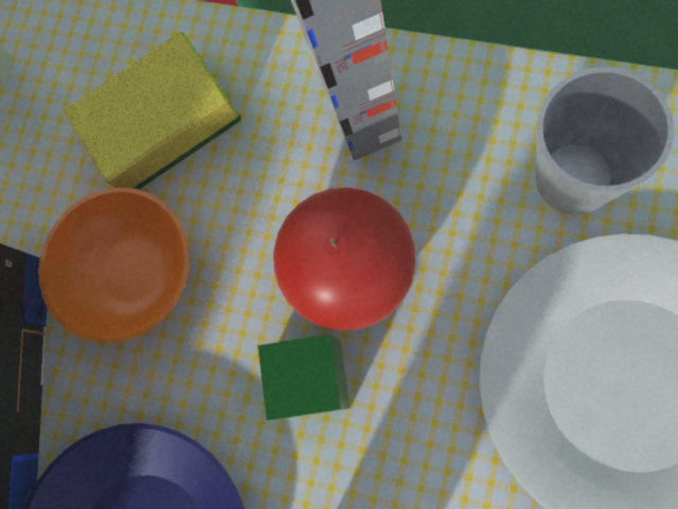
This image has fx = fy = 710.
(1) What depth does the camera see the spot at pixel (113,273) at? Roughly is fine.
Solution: Depth: 47 cm.
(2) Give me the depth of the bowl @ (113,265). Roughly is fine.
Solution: It's 47 cm away.
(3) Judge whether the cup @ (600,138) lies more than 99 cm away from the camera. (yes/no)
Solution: no
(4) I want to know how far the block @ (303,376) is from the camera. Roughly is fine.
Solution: Looks like 40 cm.
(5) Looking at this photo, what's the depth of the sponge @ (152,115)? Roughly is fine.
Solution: Close to 45 cm.
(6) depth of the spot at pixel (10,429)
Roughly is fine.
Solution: 43 cm.
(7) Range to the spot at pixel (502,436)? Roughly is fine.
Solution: 41 cm from the camera.
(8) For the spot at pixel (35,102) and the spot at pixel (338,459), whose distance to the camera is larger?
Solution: That would be the spot at pixel (35,102).
